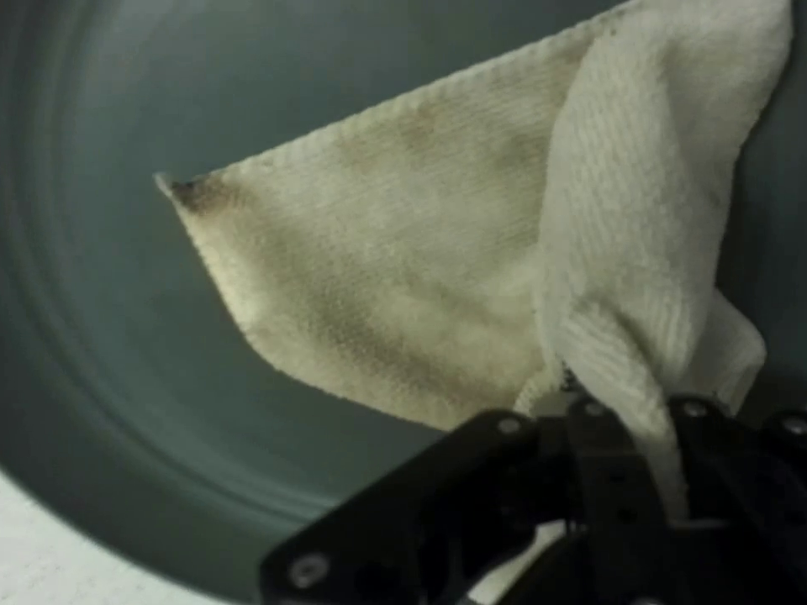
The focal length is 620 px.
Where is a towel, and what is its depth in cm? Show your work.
Location: (403, 252)
Endpoints: (177, 216), (718, 261)
Size in pixels = √((718 - 177)² + (261 - 216)²) = 543 px
Physical size ≈ 15.0 cm
Distance = focal length × physical size / size in pixels = 620 × 15.0 / 543 = 17.1 cm
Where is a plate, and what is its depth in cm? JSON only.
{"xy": [110, 278], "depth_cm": 19.1}
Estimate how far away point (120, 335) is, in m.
0.20
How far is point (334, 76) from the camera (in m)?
0.17
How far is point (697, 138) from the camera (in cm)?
16.4
